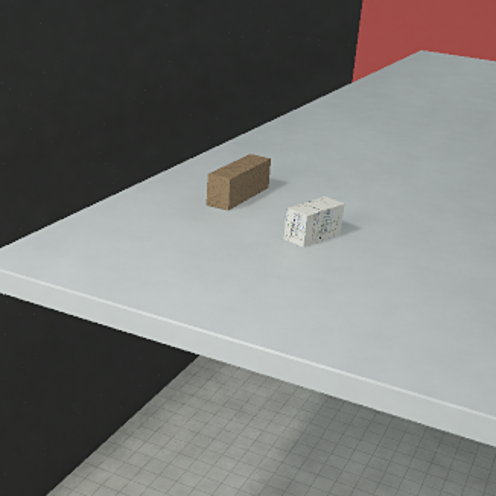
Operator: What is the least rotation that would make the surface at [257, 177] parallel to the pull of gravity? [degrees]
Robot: 0 deg
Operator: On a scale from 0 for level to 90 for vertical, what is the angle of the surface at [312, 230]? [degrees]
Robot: 90 deg
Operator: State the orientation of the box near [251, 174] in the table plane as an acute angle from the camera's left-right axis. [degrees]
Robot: 62 deg
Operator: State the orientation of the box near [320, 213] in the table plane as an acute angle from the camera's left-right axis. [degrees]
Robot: 46 deg
